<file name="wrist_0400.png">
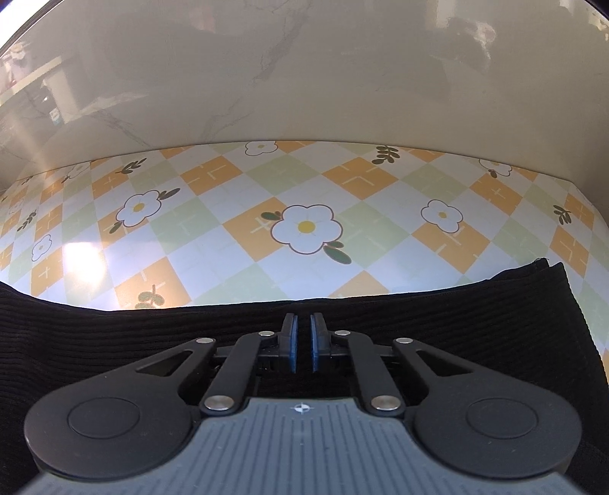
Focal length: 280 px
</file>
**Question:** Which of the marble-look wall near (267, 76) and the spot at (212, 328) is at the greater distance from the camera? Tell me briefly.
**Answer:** That would be the marble-look wall near (267, 76).

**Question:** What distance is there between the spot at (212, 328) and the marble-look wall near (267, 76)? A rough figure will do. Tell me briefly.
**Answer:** Around 243mm.

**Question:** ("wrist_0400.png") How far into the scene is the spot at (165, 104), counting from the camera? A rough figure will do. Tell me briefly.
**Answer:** About 276mm.

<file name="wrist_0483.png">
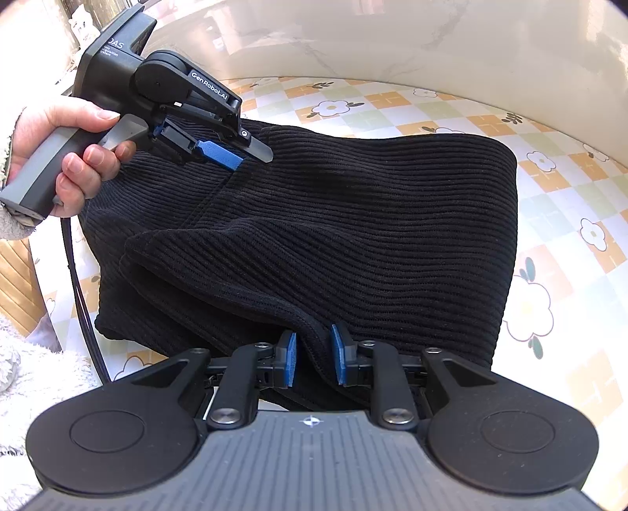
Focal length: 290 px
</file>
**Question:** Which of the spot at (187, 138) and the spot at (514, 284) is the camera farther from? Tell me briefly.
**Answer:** The spot at (187, 138), it's more distant.

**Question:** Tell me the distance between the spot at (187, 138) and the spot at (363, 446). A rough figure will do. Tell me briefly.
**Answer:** About 275mm, straight-line.

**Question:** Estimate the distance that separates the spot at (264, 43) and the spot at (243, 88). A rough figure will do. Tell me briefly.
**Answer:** Looks like 105mm.

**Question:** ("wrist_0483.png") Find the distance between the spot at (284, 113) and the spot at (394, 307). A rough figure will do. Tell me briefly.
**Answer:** The distance is about 352mm.

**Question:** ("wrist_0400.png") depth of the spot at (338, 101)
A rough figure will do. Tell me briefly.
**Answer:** The depth is 263mm.

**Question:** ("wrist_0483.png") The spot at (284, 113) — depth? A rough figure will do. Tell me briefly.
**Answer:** The spot at (284, 113) sits about 393mm away.

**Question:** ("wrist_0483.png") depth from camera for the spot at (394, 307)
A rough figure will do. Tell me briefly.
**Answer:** Close to 146mm.

